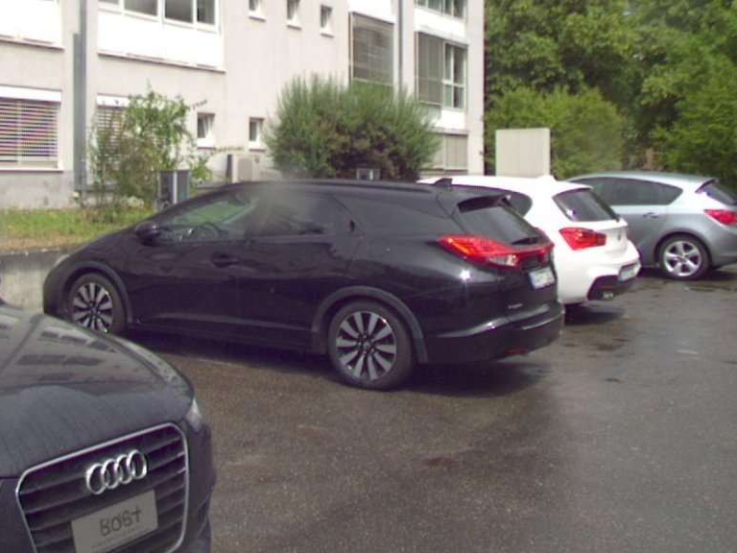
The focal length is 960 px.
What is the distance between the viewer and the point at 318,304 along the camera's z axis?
6780 mm

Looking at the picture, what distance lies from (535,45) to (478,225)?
3678cm

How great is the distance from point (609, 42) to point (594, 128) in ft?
45.1

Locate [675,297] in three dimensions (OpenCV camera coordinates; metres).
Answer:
(3.48, 0.20, 11.91)

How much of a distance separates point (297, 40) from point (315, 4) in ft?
4.60

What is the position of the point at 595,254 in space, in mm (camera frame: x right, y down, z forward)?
(2124, -222, 9667)

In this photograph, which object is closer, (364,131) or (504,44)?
(364,131)

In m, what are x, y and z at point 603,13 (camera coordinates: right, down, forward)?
(10.16, -11.24, 43.30)

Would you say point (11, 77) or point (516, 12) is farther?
point (516, 12)

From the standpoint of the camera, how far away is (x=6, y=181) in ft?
51.5

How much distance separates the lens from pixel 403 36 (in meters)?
29.6

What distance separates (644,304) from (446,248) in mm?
5502

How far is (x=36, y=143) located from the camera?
19.8 meters

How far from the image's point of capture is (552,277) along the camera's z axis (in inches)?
285

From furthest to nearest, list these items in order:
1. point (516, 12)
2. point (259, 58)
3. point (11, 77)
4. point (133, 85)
point (516, 12) → point (259, 58) → point (133, 85) → point (11, 77)

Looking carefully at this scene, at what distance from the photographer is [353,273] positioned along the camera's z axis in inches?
268

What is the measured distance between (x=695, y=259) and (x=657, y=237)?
544 mm

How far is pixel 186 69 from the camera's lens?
2002 centimetres

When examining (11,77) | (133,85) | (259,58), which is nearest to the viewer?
(11,77)

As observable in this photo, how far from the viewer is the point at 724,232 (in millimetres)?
13937

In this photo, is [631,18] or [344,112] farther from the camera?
[631,18]

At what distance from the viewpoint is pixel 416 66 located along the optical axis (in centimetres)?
3042

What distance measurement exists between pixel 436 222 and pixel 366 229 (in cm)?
50
